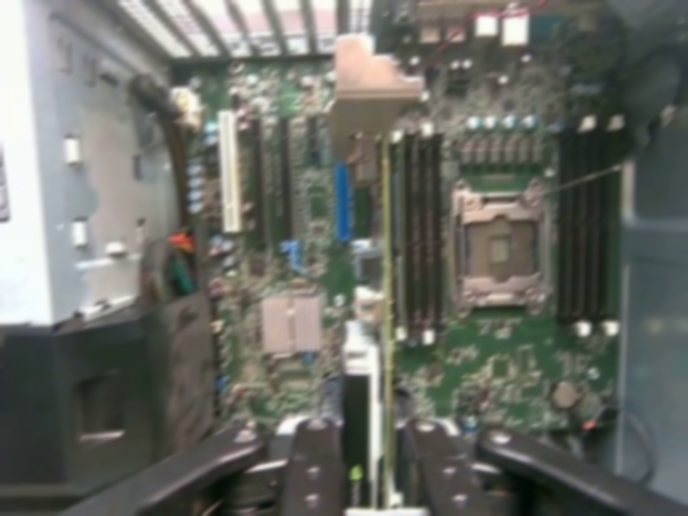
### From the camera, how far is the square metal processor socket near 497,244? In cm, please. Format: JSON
{"answer_cm": 31.5}

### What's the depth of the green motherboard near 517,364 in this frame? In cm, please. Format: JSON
{"answer_cm": 32.6}

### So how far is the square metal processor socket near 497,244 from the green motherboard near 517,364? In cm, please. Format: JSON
{"answer_cm": 9.6}

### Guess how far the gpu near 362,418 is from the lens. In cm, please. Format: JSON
{"answer_cm": 12.2}

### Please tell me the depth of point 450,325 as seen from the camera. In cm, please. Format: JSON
{"answer_cm": 32.4}

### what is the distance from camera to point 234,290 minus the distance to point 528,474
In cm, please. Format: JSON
{"answer_cm": 23.3}

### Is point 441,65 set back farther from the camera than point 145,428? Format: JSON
{"answer": true}

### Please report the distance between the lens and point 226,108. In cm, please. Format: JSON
{"answer_cm": 31.0}

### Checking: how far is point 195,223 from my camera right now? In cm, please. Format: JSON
{"answer_cm": 30.8}

